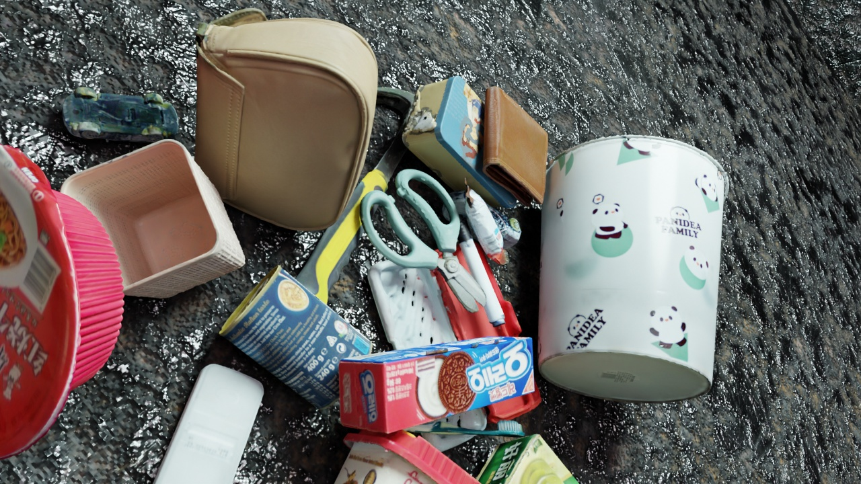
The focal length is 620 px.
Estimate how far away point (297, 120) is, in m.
0.485
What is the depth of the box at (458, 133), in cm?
72.6
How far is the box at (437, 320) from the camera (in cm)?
66.1
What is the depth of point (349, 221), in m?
0.654
